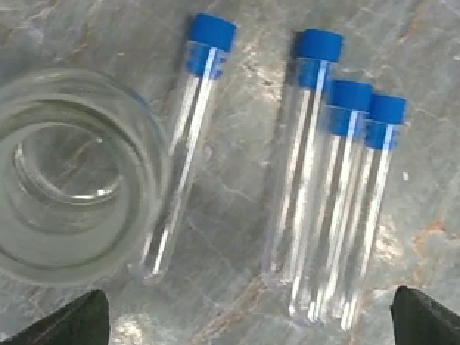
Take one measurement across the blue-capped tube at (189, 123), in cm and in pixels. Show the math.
True size ~ 8.5 cm
Opposite edges: (149, 280), (217, 18)
Size in the image = sqrt((217 - 149)**2 + (280 - 18)**2) = 271 px
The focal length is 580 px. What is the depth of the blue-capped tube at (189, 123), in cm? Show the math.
Depth = focal length * true size / size in the image = 580 * 8.5 / 271 = 18.2 cm
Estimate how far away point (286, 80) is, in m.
0.19
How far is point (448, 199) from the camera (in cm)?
21.0
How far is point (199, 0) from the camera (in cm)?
17.4
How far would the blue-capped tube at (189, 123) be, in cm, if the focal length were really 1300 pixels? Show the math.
Depth = focal length * true size / size in the image = 1300 * 8.5 / 271 = 40.8 cm
